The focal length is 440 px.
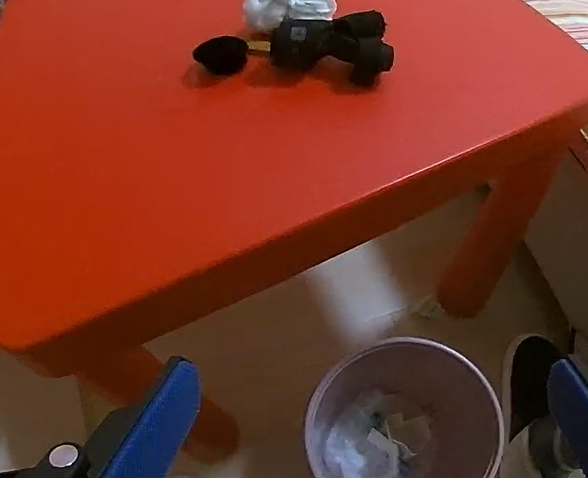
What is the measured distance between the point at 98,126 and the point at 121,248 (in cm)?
10.4

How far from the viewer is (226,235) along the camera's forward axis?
8.46 inches

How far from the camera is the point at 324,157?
0.24 meters

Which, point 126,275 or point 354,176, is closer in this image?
point 126,275

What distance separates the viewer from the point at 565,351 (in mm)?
615

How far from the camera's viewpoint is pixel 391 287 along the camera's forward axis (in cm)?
71.0

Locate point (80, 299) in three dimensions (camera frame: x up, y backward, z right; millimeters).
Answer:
(-29, -199, -108)

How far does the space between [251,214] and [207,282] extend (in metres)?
0.04

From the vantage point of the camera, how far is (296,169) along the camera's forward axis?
0.777 ft

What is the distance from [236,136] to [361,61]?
9.1 centimetres

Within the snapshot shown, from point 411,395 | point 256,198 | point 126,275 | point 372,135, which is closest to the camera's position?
point 126,275

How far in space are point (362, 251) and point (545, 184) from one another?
37.2cm

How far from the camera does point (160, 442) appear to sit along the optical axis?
9.1 cm

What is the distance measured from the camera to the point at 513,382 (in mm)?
580

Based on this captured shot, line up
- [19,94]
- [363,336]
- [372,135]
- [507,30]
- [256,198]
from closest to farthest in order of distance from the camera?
[256,198], [372,135], [19,94], [507,30], [363,336]

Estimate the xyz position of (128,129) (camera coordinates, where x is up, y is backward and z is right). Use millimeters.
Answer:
(69, -260, -109)

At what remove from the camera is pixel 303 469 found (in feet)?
1.85

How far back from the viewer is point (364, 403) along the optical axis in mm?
569

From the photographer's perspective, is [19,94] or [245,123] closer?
[245,123]

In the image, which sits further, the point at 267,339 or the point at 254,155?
the point at 267,339

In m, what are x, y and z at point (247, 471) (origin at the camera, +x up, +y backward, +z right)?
(-0.333, -0.565, -0.080)

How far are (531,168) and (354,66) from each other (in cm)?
25.3

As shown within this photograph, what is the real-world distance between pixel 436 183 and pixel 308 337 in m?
0.47
